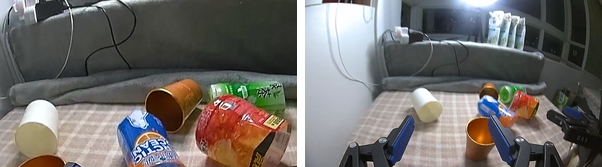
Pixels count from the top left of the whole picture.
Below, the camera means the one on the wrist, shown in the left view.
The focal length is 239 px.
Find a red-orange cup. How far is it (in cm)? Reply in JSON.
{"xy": [241, 141], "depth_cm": 24.3}
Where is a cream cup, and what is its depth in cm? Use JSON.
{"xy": [37, 133], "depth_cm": 32.0}
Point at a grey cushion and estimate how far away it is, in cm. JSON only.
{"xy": [187, 37], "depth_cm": 44.2}
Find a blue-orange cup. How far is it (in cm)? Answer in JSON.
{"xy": [152, 160], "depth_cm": 23.1}
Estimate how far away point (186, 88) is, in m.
0.382
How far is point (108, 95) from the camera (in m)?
0.471
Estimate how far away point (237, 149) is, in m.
0.245
